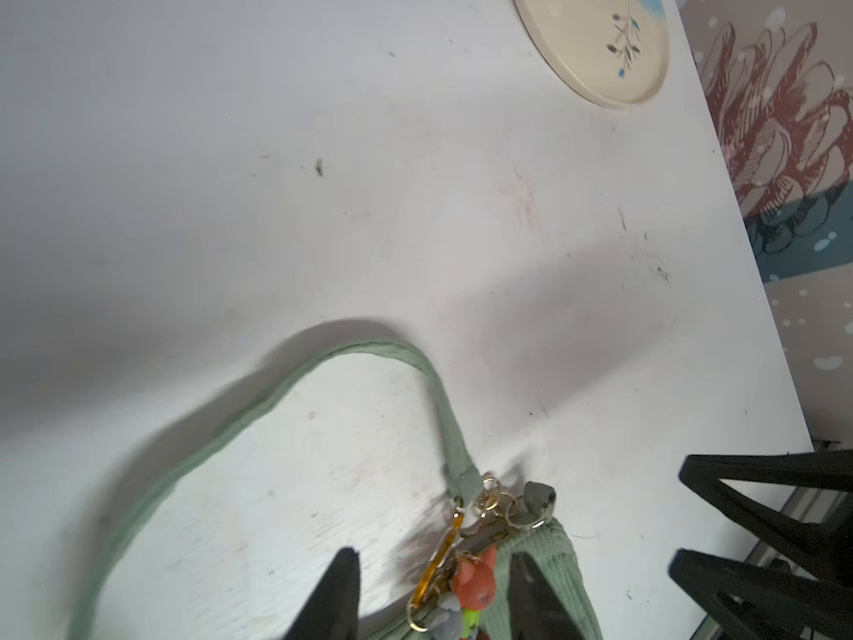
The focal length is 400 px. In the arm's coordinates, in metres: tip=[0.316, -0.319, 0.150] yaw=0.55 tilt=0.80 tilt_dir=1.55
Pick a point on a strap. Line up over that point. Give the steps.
Strap: pixel (462, 476)
Where the gripper would land: (316, 486)
Offset right in the image ≈ 0.084 m
Offset up in the image ≈ 0.000 m
Image right, in the arm's axes = (cos(yaw), sin(yaw)) = (cos(0.55), sin(0.55)) = (0.853, 0.523)
Image up, in the arm's axes = (-sin(yaw), cos(yaw)) = (-0.523, 0.853)
Move = offset right · image right + offset up · image up = 0.084 · (0.853, 0.523) + 0.000 · (-0.523, 0.853) = (0.072, 0.044) m
Goal = tip + move = (0.316, -0.319) + (0.072, 0.044) = (0.388, -0.275) m
Distance to move = √(0.072² + 0.044²) = 0.084 m
Lined up before the move (within 0.02 m)? 0.084 ≥ 0.02, so no
